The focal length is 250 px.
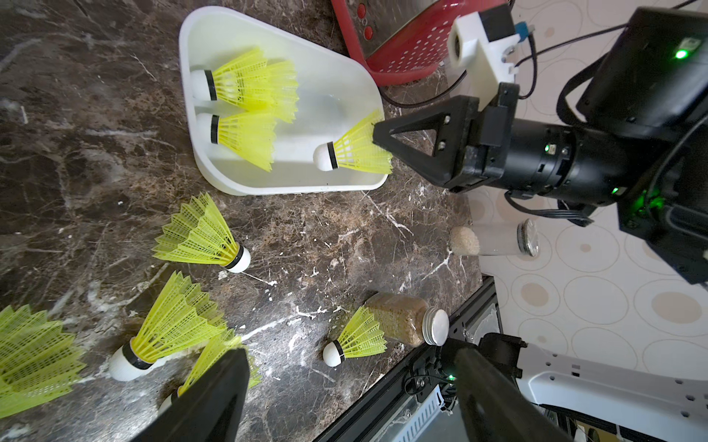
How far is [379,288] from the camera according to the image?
411 mm

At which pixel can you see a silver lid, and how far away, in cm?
(438,327), 31.0 cm

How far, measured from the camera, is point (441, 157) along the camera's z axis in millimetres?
207

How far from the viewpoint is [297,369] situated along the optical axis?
30.5 cm

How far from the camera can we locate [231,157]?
27.4 centimetres

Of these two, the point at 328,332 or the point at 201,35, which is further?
the point at 328,332

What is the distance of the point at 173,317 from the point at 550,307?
0.784 meters

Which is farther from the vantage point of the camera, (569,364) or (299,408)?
(569,364)

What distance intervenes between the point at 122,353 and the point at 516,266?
783 millimetres

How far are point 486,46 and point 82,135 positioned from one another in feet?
1.131

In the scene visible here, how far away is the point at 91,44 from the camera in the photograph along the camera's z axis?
0.213m

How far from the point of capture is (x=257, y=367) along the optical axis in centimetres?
27.4

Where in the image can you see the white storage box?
(268, 186)

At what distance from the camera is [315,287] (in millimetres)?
331

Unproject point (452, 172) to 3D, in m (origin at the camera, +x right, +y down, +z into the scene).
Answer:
(0.085, -0.037, 0.204)

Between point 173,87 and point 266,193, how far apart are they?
0.468ft

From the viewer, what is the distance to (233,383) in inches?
3.31

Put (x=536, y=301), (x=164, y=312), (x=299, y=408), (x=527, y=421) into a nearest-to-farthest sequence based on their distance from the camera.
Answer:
(x=527, y=421), (x=164, y=312), (x=299, y=408), (x=536, y=301)

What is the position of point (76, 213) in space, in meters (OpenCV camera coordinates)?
(-0.219, -0.005, 0.197)
